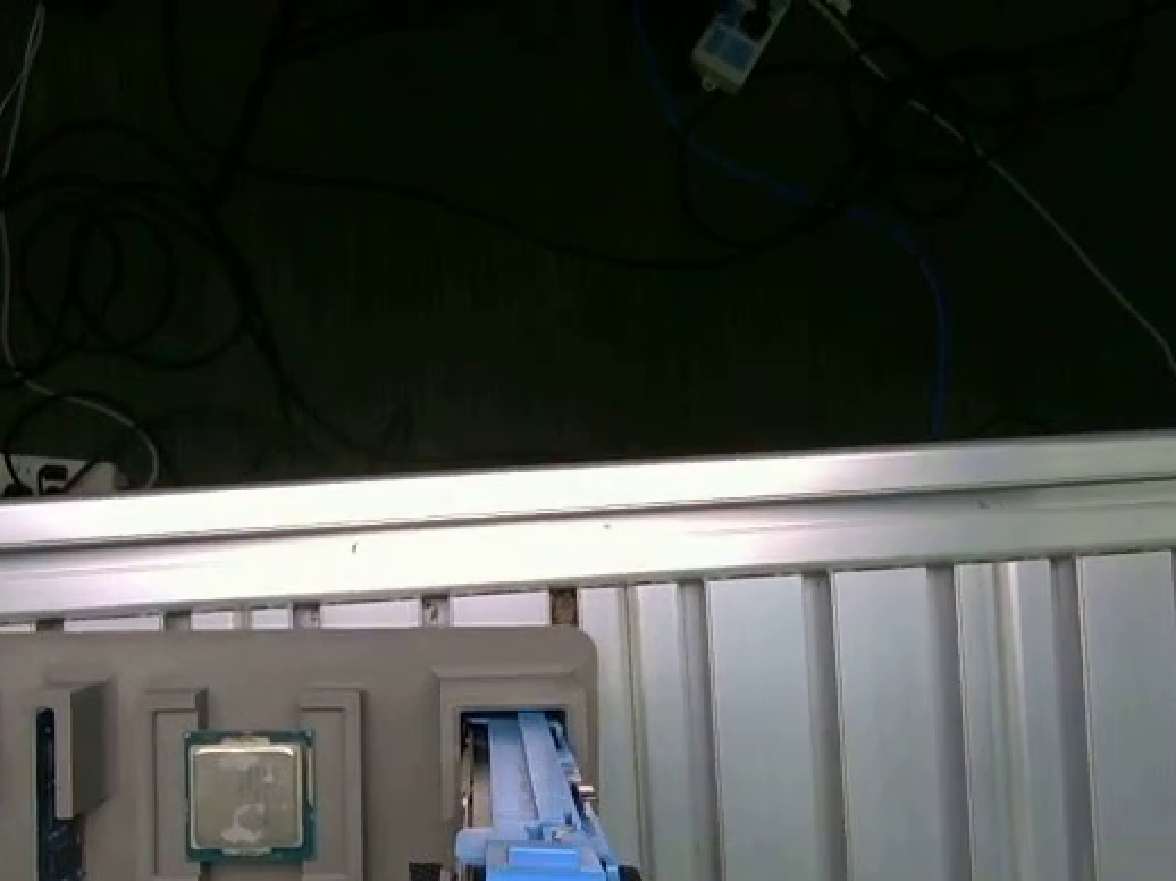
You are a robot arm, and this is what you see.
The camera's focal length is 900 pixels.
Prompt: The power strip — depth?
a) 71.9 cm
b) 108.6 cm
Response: b

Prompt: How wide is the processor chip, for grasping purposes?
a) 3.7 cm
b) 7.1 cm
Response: a

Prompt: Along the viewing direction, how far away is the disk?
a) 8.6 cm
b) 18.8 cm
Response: b

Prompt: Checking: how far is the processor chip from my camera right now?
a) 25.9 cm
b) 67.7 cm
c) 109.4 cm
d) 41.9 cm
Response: a

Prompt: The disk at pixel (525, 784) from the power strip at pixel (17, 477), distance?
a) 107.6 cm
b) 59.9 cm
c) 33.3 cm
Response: a

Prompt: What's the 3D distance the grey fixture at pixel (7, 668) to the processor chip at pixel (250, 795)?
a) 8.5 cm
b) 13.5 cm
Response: a

